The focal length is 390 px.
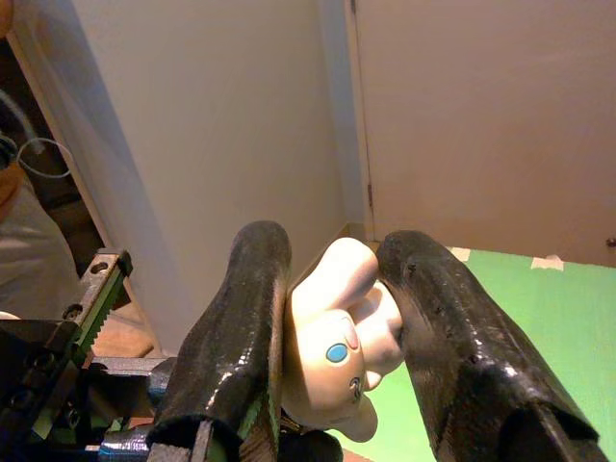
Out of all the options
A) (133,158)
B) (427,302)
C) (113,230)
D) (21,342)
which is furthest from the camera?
(113,230)

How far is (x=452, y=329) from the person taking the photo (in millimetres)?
64

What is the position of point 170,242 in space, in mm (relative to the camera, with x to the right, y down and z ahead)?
(-320, 29, 900)

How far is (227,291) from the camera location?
0.070 m

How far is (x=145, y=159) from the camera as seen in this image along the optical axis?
832mm

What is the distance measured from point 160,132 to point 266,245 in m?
0.858

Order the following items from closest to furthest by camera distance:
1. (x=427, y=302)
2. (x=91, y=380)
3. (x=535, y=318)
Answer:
(x=427, y=302) < (x=91, y=380) < (x=535, y=318)

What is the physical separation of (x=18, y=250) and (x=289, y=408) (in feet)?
2.802

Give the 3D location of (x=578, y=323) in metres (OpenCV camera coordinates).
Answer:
(0.378, 0.130, 0.526)

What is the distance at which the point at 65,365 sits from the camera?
123 millimetres

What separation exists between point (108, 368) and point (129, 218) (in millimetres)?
843

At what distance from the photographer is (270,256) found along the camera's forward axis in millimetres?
80

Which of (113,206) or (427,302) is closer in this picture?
(427,302)

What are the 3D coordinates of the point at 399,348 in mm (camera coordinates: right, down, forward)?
(22, 28, 89)

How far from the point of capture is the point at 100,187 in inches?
35.76

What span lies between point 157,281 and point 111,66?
508 millimetres

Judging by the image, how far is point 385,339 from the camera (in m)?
0.089

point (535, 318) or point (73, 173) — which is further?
point (73, 173)

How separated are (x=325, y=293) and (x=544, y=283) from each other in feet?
2.125

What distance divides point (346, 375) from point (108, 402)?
11.1cm

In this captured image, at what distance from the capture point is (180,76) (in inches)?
34.06

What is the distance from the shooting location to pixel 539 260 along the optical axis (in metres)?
0.658

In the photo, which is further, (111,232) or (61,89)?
(111,232)
